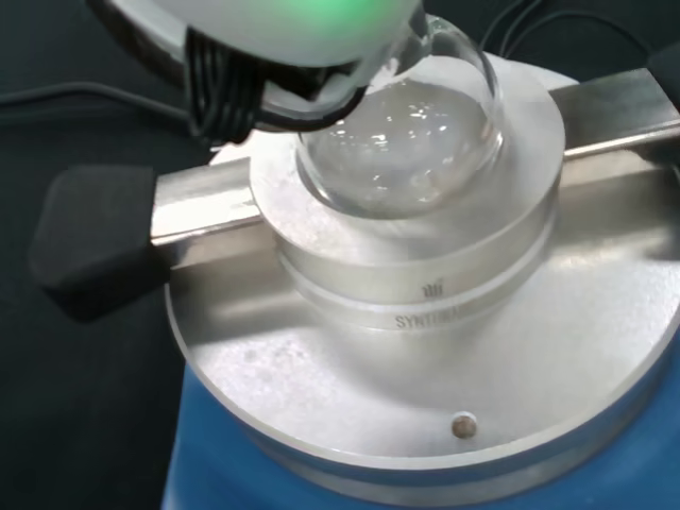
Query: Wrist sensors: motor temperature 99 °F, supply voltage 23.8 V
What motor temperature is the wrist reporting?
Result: 99 °F
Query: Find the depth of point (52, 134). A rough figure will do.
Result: 0.39 m.
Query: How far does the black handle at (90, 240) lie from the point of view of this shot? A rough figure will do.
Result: 0.16 m.
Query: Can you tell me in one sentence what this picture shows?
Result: A rounded glass vessel sits in a round silver metal holder with black-ended side handles, on top of a blue base, with a white device showing a green glow above it.
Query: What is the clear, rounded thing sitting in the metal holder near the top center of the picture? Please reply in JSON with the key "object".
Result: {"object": "glass flask"}
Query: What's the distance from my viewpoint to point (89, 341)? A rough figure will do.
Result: 0.29 m.
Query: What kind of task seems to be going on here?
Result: Laboratory work with a glass flask
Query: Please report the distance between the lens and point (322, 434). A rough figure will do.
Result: 0.15 m.
